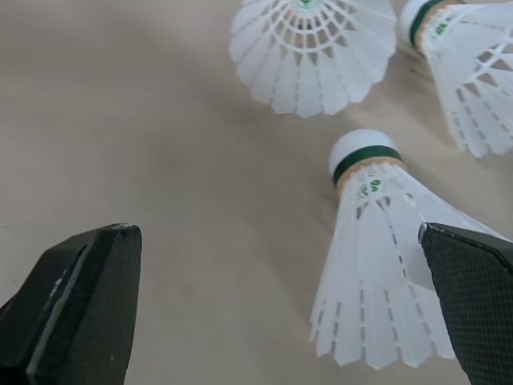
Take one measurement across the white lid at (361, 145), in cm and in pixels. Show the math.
True size ≈ 2.1 cm
Edge pixels: (329, 157), (387, 136)
Apparent size = √((387 − 329)² + (157 − 136)²) = 62 px
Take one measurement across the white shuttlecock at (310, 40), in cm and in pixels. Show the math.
True size ≈ 7.0 cm
Edge pixels: (238, 75), (388, 3)
Apparent size = √((388 − 238)² + (75 − 3)²) = 166 px
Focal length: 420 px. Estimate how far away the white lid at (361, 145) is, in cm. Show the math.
Distance = focal length × true size / apparent size = 420 × 2.1 / 62 = 14.2 cm
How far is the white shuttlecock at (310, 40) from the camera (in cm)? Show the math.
Distance = focal length × true size / apparent size = 420 × 7.0 / 166 = 17.7 cm
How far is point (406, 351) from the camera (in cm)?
11.5
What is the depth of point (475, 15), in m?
0.166
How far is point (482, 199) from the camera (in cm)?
15.7
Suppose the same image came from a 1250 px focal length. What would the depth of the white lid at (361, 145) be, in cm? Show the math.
Distance = focal length × true size / apparent size = 1250 × 2.1 / 62 = 42.3 cm
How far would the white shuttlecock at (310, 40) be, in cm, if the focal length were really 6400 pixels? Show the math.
Distance = focal length × true size / apparent size = 6400 × 7.0 / 166 = 269.9 cm
